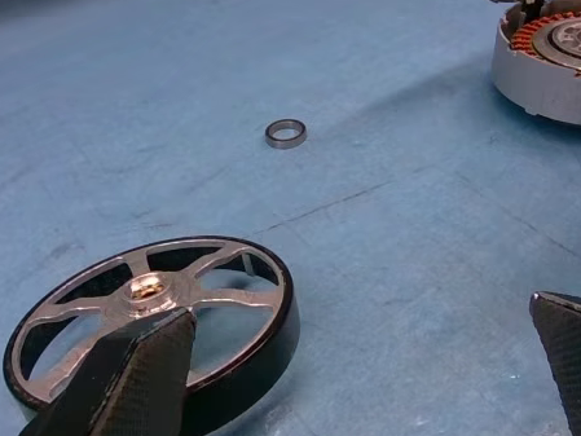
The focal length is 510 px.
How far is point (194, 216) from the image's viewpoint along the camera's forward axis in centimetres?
22.7

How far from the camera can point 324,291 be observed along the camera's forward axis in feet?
0.61

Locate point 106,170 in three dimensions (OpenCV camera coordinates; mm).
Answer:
(-92, -24, 258)

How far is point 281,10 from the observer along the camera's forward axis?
38.1 cm

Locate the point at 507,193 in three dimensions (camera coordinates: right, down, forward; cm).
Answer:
(9.3, -1.0, 21.2)

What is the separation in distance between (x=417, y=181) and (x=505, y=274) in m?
0.06

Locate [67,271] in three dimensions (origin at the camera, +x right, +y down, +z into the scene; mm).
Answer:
(-91, 22, 209)

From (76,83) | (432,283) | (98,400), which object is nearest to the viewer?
(98,400)

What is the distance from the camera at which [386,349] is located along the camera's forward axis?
6.50 inches

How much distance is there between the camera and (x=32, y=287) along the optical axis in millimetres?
204

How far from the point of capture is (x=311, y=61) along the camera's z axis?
1.045ft

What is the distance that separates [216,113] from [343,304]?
0.15 meters

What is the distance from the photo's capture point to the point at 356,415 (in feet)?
0.49

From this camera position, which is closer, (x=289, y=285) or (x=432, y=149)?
(x=289, y=285)

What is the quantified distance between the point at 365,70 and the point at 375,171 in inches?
3.68

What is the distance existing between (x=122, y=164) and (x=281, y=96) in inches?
3.79

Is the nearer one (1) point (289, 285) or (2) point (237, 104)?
(1) point (289, 285)

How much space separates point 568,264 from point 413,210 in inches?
2.51

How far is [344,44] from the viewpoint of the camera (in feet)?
1.08

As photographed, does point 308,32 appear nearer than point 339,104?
No

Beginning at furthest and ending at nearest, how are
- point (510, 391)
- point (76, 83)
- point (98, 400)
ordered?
point (76, 83)
point (510, 391)
point (98, 400)

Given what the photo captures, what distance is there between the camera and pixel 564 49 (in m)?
0.23

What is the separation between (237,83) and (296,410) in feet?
0.70
